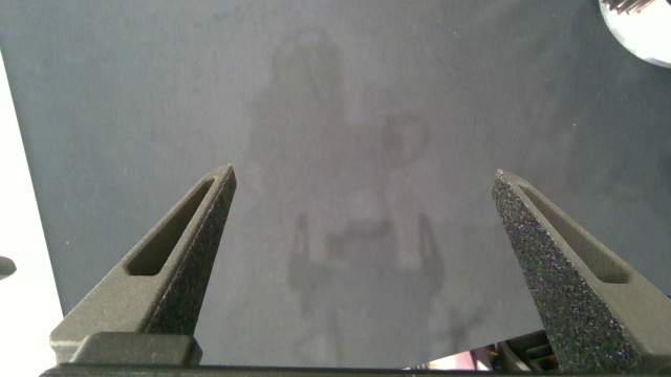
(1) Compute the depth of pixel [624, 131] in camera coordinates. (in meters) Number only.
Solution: 0.288
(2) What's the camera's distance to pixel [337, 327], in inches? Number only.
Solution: 11.6
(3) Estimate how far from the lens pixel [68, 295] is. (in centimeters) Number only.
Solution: 30.8
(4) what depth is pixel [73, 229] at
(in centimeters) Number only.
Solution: 31.1
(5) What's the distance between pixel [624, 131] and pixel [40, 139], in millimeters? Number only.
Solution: 527
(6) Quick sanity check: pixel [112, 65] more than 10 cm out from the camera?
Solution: Yes
